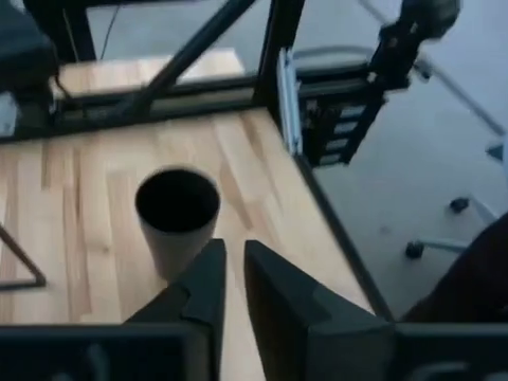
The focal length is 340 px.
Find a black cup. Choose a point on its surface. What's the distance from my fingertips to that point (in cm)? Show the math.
Where the fingertips would meet: pixel (235, 253), depth ≈ 11.0 cm
Black cup: pixel (176, 196), depth ≈ 34.9 cm
Ahead = object depth - fingertip depth = 34.9 - 11.0 = 23.9 cm
Right of the fingertips ≈ -3.9 cm
Down from the fingertips ≈ -1.6 cm
Distance = √(ahead² + right² + down²) = √(23.9² + (-3.9)² + (-1.6)²) = 24.3 cm
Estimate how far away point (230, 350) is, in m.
0.357
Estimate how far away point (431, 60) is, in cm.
212.8
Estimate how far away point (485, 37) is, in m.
2.328
